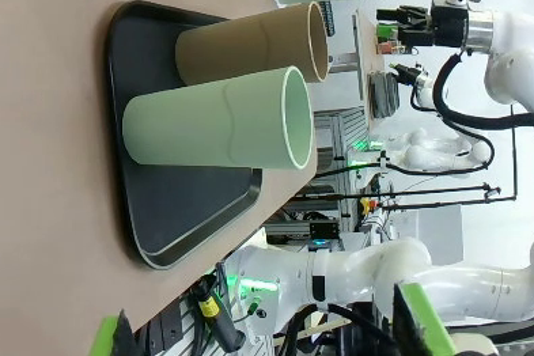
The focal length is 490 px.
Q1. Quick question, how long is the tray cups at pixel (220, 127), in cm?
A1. 17.5 cm

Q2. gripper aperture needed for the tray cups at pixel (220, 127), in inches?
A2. 2.8 in

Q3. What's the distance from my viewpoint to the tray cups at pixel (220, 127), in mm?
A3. 396 mm

